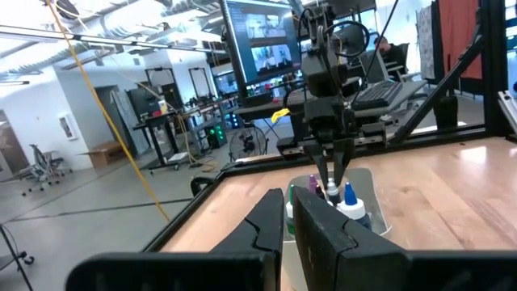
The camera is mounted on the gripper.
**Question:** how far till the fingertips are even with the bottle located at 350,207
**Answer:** 16.6 centimeters

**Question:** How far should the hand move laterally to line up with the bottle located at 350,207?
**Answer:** 9.5 centimeters right

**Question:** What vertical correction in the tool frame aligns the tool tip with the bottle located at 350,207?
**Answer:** 11.3 centimeters down

